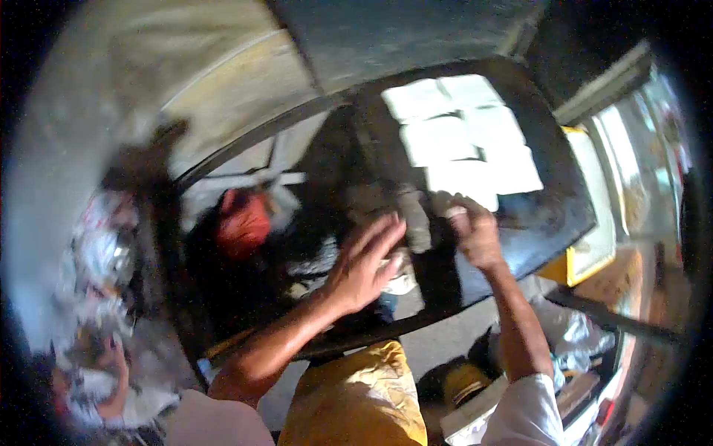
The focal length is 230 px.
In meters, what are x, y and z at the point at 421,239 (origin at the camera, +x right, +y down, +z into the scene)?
(0.133, 0.024, 0.419)

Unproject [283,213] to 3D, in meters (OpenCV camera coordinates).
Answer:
(-0.300, -0.059, 0.986)

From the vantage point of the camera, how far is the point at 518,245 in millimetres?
423

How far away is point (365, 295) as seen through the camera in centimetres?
31.9

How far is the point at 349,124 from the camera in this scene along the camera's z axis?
68.7cm

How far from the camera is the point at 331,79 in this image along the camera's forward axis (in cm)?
48.8

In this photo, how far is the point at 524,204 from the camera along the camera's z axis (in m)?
0.420

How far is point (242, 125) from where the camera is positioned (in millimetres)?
526

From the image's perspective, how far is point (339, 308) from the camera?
314mm

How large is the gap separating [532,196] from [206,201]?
1.181m

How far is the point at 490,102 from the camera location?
45.6 cm

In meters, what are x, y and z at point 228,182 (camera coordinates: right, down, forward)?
(-0.461, -0.165, 0.763)

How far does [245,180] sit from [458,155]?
0.728 m

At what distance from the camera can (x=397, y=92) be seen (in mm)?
484
